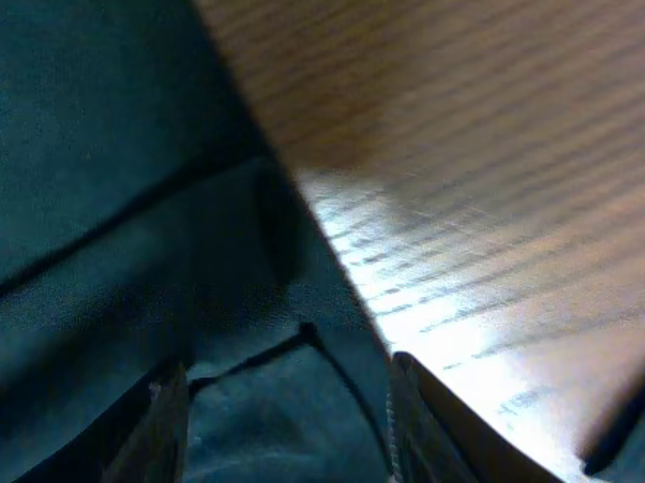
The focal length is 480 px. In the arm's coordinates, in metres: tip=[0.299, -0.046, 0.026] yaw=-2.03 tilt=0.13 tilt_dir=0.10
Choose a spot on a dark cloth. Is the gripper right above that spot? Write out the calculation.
Dark cloth: at (73, 239)
Going straight down, the gripper lands at: (295, 300)
Error right in the image ≈ -0.061 m
Error up in the image ≈ 0.015 m
Image right, in the arm's axes = (cos(yaw), sin(yaw)) = (cos(-2.03), sin(-2.03)) = (-0.443, -0.896)
Image up, in the arm's axes = (-sin(yaw), cos(yaw)) = (0.896, -0.443)
Move = error right × image right + error up × image up = -0.061 × (-0.443, -0.896) + 0.015 × (0.896, -0.443) = (0.040, 0.048) m
Target = tip + move = (0.299, -0.046) + (0.040, 0.048) = (0.339, 0.002) m
Length of the move = √(0.040² + 0.048²) = 0.062 m
Lined up (within 0.02 m)? 0.062 ≥ 0.02, so no
